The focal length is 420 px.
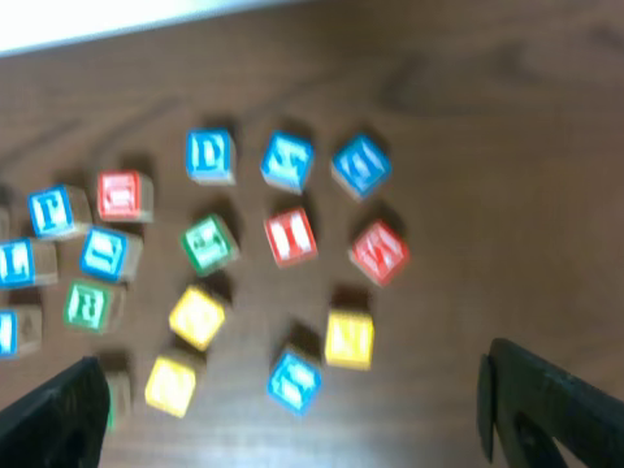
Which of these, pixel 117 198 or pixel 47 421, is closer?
pixel 47 421

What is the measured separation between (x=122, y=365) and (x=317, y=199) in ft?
0.652

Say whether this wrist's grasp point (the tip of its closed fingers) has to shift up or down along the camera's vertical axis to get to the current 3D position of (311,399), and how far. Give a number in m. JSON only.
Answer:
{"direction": "down", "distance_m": 0.090}

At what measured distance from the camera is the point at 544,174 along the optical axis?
328 mm

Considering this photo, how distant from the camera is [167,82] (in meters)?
0.330

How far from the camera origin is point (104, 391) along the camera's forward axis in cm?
9.1

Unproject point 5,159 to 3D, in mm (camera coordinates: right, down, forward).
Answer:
(-250, -61, 326)

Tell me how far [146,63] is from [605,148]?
36.3 cm

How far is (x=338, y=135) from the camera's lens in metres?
0.329

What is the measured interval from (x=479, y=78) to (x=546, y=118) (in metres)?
0.059

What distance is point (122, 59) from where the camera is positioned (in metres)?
0.331

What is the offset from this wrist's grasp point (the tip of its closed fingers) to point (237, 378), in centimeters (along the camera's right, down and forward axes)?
(-5.1, 7.6, 22.4)

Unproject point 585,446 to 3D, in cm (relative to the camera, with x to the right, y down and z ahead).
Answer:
(4.2, 3.3, 6.7)

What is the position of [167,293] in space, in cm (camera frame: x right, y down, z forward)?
(-11.3, 4.6, 32.2)

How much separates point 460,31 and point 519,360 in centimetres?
31.9

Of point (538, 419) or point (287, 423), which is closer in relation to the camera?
point (538, 419)

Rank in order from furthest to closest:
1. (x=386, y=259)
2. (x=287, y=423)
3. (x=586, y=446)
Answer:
(x=287, y=423)
(x=386, y=259)
(x=586, y=446)

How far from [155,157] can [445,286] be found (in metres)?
0.245

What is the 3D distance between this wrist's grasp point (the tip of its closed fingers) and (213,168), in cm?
22.7

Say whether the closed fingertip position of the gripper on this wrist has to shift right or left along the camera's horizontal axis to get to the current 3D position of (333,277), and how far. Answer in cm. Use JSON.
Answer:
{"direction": "right", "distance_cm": 2.2}

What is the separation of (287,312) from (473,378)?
14.6 centimetres

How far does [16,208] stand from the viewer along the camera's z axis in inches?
12.75

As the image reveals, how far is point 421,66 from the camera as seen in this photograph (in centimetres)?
33.3

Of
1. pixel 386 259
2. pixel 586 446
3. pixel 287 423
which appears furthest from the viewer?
pixel 287 423

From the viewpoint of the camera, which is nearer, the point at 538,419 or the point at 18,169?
the point at 538,419

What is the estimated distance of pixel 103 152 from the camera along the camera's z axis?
1.073ft

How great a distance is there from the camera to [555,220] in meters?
0.326
